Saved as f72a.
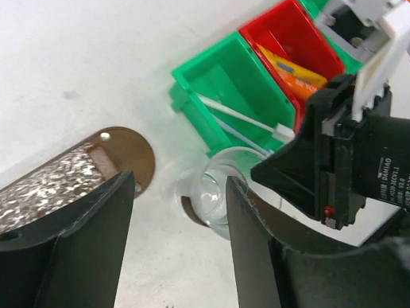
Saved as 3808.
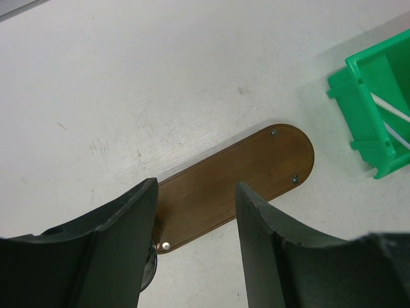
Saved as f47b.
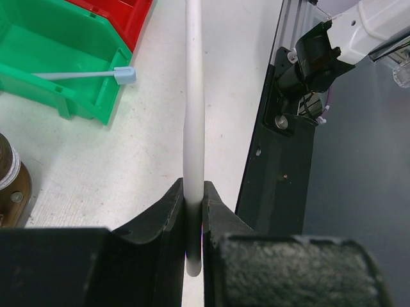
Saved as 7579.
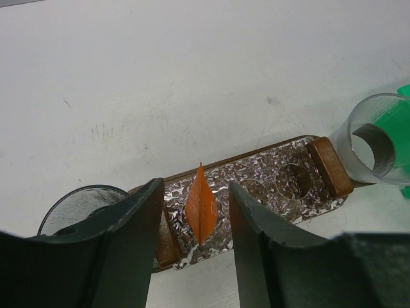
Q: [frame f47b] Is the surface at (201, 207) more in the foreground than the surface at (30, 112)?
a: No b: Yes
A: b
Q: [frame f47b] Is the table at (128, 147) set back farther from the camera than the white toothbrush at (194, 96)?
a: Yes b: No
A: a
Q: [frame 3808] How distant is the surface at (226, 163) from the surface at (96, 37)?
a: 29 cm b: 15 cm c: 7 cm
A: a
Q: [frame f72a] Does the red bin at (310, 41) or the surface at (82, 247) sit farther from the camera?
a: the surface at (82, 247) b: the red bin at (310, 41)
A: b
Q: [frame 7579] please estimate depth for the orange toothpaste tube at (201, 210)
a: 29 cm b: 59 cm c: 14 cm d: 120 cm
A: c
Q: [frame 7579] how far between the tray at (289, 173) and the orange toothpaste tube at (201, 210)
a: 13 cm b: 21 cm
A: a
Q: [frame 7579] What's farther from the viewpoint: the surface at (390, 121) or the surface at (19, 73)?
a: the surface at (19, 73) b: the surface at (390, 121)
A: a
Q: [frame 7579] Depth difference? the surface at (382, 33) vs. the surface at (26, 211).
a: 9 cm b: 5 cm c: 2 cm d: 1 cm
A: a
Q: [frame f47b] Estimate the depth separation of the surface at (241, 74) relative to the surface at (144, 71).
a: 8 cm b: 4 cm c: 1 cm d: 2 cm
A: a
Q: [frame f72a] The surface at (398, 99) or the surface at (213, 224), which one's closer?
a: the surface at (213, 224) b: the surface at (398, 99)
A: a
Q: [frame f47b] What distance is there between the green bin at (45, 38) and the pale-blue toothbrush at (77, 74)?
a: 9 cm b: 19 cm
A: a
